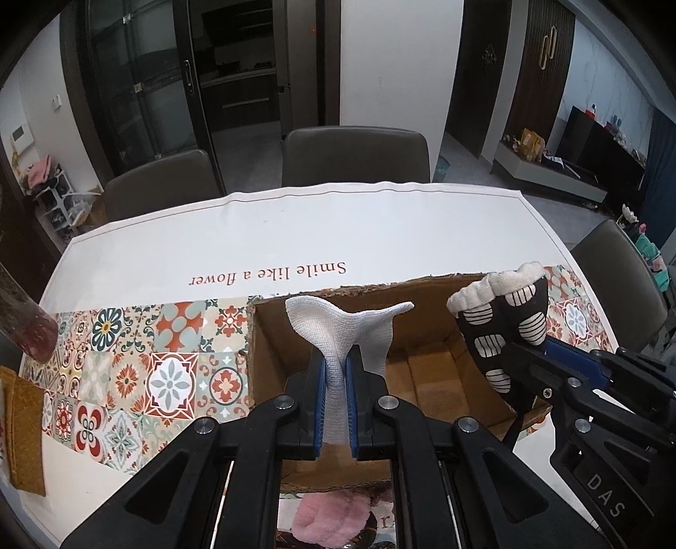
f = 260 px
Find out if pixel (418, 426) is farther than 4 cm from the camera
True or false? true
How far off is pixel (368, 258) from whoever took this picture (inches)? Seen from the camera, pixel (368, 258) lies at a depth of 17.4 in.
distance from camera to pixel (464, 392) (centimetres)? From where the picture was taken, pixel (464, 392) is about 29.3 cm away.
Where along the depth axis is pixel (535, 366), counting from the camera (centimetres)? Along the camera's viewing axis, pixel (535, 366) is 9.1 cm out.
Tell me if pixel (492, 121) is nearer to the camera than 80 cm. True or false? false
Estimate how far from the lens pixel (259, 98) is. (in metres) Pixel (259, 98) lies at roughly 2.433 m from the camera.
